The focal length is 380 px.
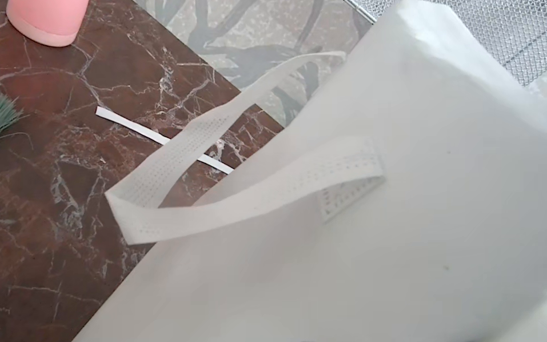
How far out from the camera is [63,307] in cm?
25.1

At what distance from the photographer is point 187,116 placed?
20.04 inches

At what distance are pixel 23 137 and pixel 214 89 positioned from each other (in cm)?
34.0

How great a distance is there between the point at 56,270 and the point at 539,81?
715 millimetres

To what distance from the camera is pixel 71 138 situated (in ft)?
1.133

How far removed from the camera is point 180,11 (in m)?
0.690

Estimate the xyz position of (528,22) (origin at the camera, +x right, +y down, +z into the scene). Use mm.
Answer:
(337, -194, 607)

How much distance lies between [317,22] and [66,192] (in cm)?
51.0

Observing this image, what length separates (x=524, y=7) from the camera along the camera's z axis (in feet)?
1.969

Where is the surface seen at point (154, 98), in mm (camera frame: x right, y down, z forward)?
(-159, -90, 482)

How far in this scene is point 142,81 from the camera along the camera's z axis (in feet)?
1.599

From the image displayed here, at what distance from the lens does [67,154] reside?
1.084 ft

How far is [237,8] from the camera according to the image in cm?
67.5

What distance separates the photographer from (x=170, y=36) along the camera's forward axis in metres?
0.624

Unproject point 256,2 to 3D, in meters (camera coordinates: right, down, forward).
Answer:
(-0.033, -0.277, 0.668)
